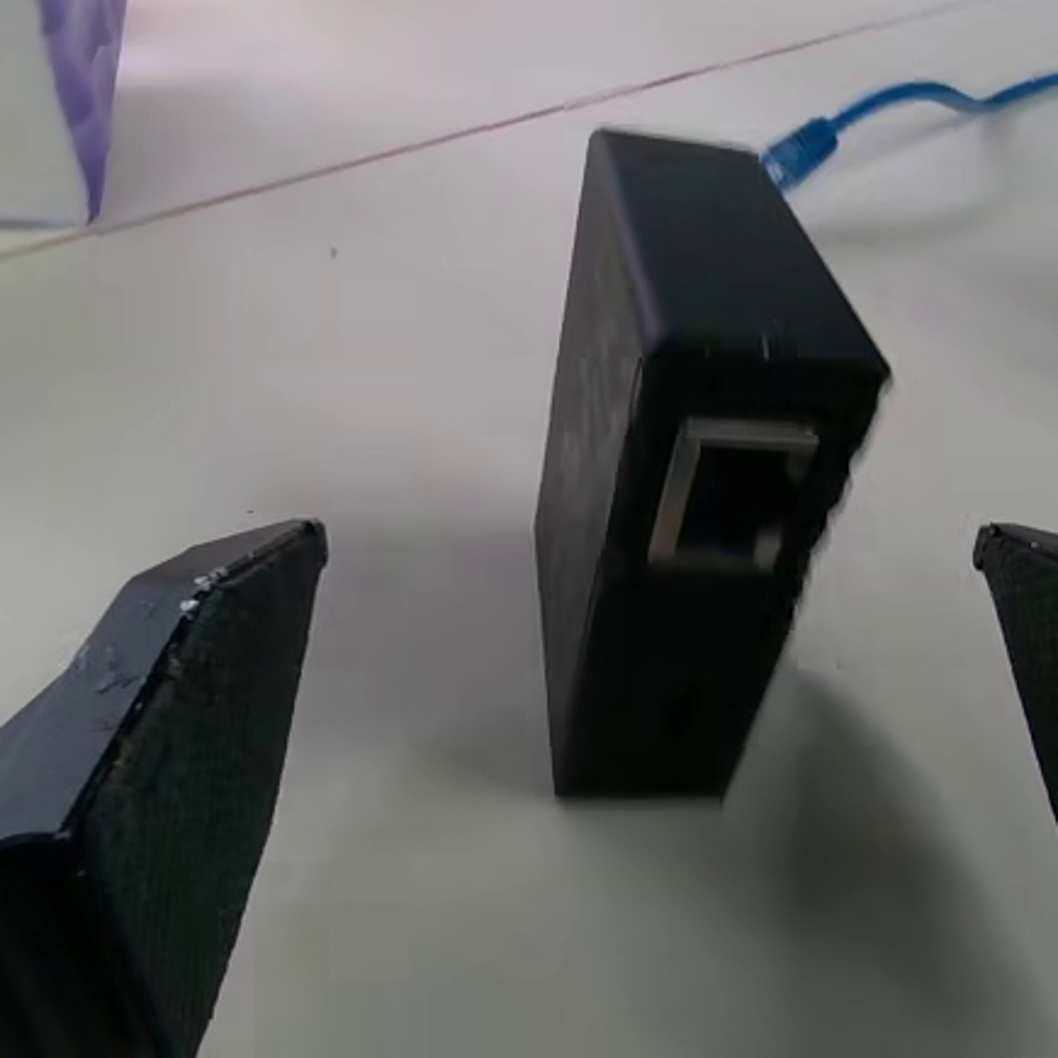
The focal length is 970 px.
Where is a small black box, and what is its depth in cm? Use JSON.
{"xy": [718, 383], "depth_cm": 7.4}
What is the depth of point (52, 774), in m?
0.058
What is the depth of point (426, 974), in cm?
8.6
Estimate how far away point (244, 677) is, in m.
0.078
